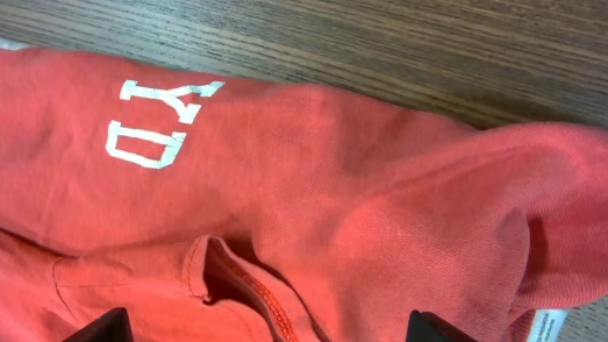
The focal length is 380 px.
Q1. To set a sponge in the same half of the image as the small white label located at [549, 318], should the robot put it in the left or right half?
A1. right

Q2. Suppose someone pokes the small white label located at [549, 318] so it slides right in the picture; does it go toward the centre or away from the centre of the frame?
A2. away from the centre

